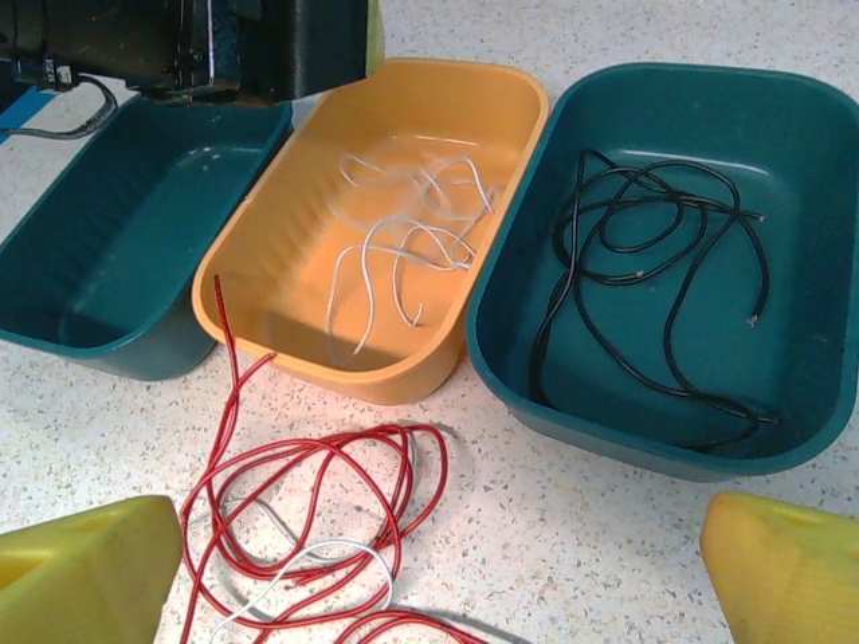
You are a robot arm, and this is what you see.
Q: Should the gripper move right or left so that it ends up closer to the orange plastic tray at 422,113?
a. right b. left
A: b
Q: Would the dark teal tray at 776,130 be too far for the gripper if its fingertips can move just 0.14 m?
a. Yes b. No
A: a
Q: If the gripper moves 0.5 m forward, will its fingertips overshoot the orange plastic tray at 422,113?
a. No b. Yes
A: b
Q: Should the gripper be moved down or up in the picture so that it moves away from the orange plastic tray at 422,113?
a. up b. down
A: b
